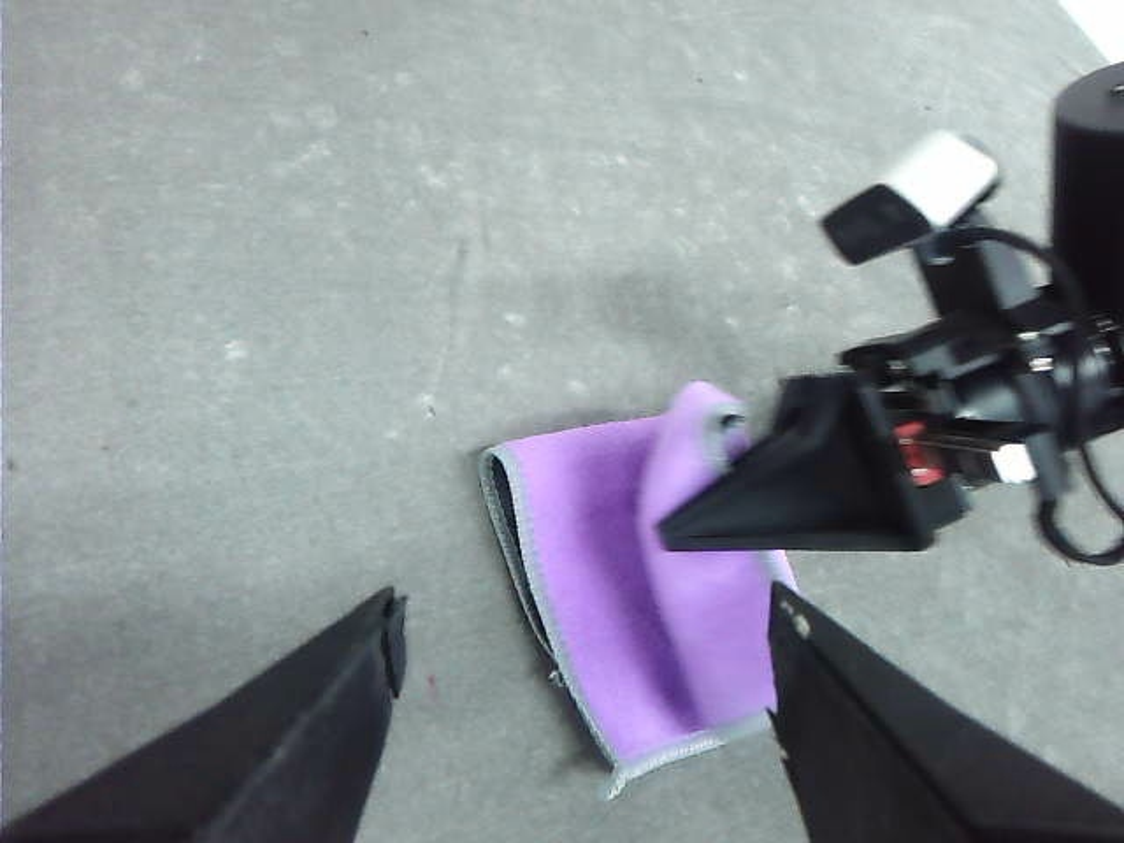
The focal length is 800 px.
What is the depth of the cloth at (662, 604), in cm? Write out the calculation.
True size: about 13.5 cm
Edge pixels: (604, 424), (708, 747)
Size in the image = sqrt((708 - 604)^2 + (747 - 424)^2) = 339 px
Distance from the camera = focal length * true size / size in the image = 800 * 13.5 / 339 = 31.9 cm
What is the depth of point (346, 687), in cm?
9.7
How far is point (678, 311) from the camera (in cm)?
42.9
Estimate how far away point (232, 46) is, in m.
0.406
